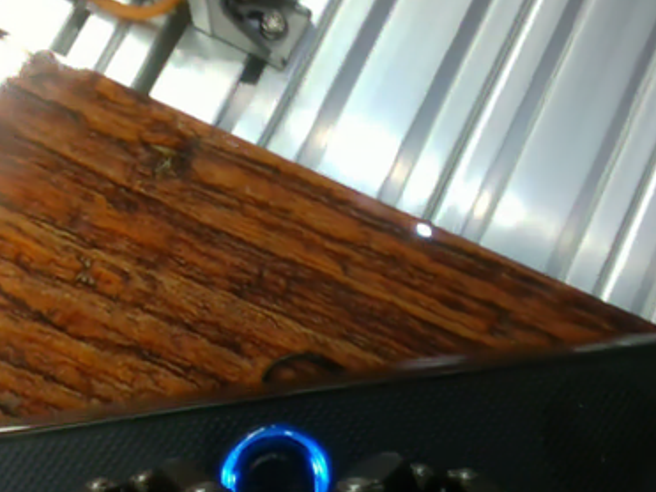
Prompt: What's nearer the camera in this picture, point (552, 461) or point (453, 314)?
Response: point (552, 461)

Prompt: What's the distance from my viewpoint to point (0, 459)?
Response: 259 mm

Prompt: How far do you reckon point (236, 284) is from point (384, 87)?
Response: 112 mm

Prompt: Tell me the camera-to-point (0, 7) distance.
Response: 354 mm

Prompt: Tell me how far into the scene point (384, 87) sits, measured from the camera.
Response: 363 mm

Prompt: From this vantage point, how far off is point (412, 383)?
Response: 277 mm

